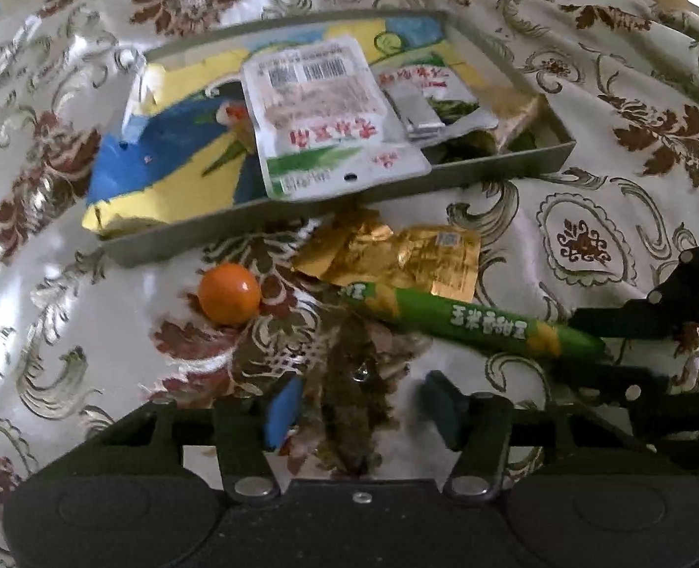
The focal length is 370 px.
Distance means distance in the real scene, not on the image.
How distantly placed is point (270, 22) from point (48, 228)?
0.960 feet

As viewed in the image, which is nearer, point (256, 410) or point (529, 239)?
point (256, 410)

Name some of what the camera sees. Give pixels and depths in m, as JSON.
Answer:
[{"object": "white packet", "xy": [319, 114], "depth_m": 0.228}, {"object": "stick", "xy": [462, 319], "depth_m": 0.164}, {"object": "small orange ball", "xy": [228, 293], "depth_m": 0.185}, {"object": "shallow grey tray", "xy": [457, 173], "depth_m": 0.223}]

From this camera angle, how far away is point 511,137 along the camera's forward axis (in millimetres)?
223

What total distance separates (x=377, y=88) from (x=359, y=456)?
0.243 meters

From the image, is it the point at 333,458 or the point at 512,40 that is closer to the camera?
the point at 333,458

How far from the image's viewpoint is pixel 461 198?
23.7 cm

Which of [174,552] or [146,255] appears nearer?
[174,552]

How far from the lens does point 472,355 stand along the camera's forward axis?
0.162 metres

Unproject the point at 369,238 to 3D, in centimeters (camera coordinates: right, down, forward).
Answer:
(1.2, -2.7, 21.8)

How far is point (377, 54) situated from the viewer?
328 mm

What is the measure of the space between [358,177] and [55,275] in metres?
0.217

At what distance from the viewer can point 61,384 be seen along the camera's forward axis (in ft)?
0.513

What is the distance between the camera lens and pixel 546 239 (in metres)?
0.204

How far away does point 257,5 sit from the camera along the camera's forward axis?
33.3 cm

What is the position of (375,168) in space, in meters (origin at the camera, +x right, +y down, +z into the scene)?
(0.015, -0.068, 0.211)

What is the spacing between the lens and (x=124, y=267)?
217mm

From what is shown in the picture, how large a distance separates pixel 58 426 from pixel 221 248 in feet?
0.487
